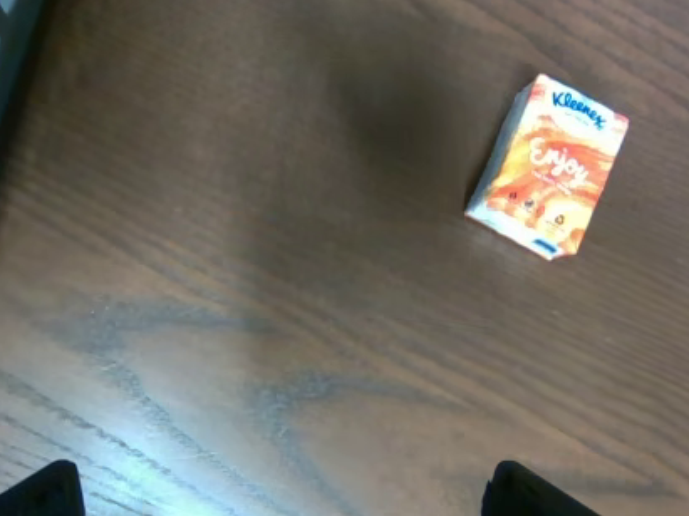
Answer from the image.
At its longest, the small orange tissue pack measures roughly 2.9 inches.
Measured across, the small orange tissue pack comes to 2.0 inches.
The distance between the lens and the small orange tissue pack is 9.8 inches.
